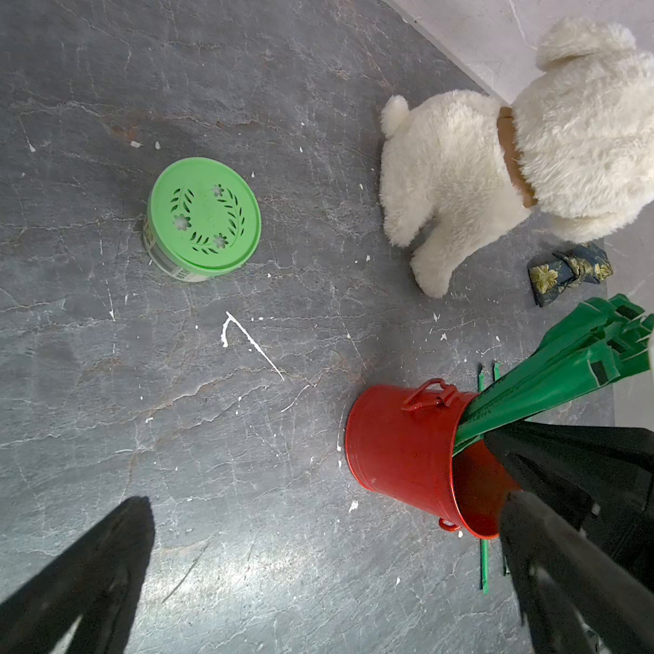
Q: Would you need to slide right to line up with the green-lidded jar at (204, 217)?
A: No.
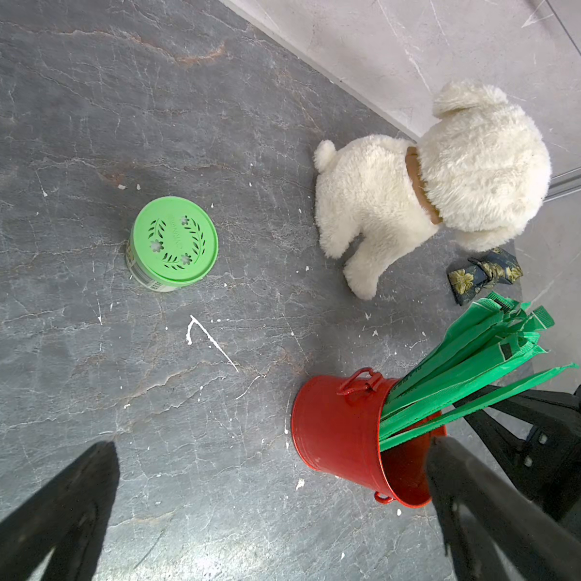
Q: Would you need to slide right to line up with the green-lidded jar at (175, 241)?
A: No.
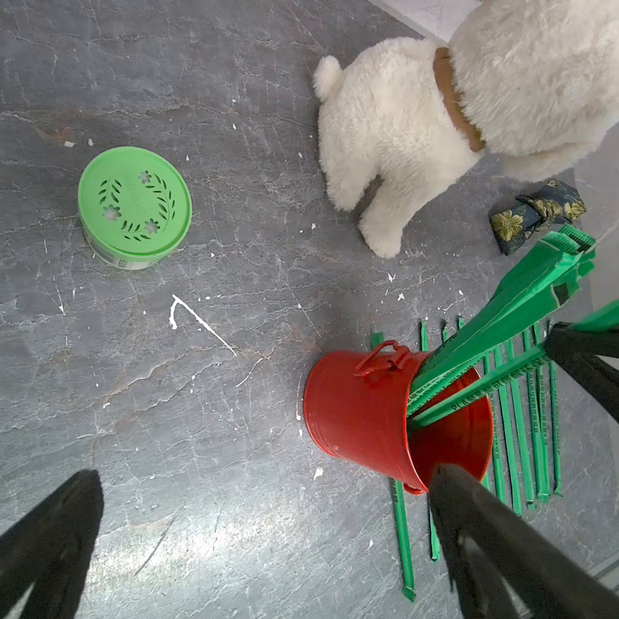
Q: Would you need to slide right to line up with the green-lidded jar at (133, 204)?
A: No.
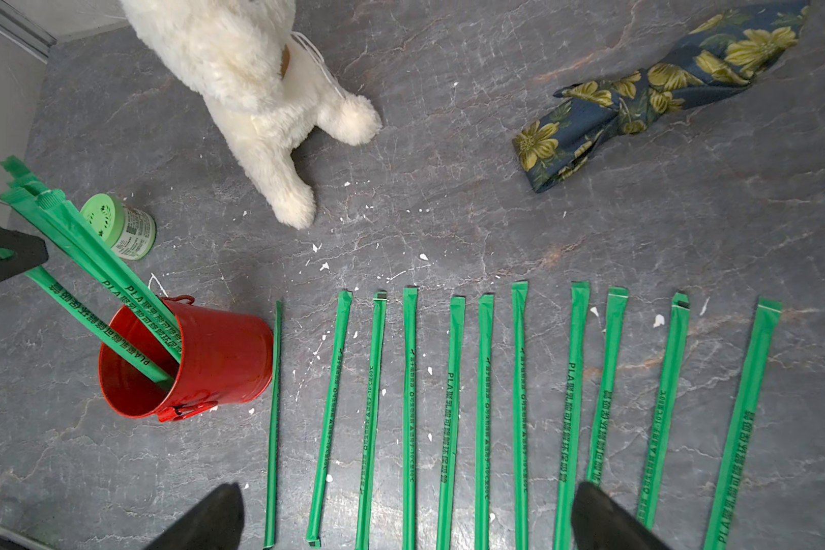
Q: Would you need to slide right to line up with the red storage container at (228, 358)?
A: No.
